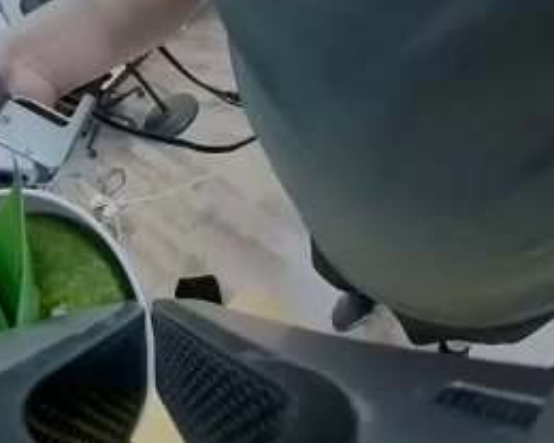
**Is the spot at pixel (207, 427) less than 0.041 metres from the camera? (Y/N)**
N.

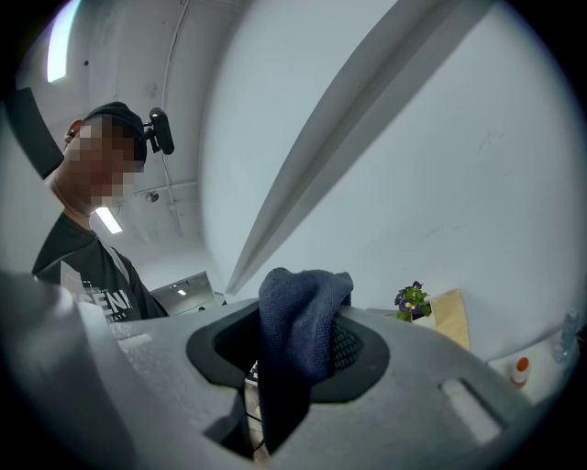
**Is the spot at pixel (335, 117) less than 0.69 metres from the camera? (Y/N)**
Y.

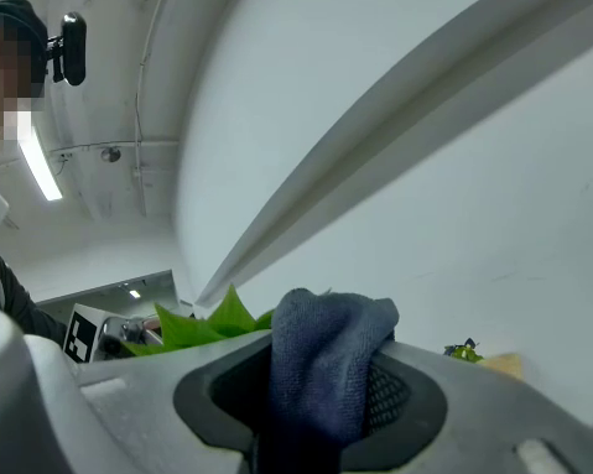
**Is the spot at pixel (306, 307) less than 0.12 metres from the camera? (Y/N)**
Y.

